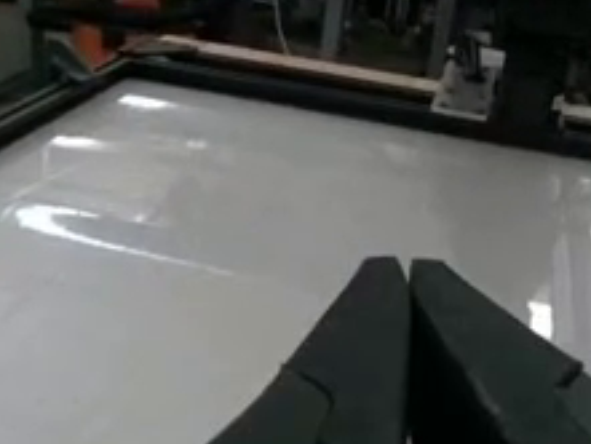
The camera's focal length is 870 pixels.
Along the camera's viewing axis, the point at (338,121) is 77.1 cm out.
Between the point at (520,244) and the point at (177,100), the more distant from the lens is the point at (177,100).
The scene depth at the point at (284,137) is 71.7 cm.
The distance from the camera to the point at (458,373) is 7.9 cm.
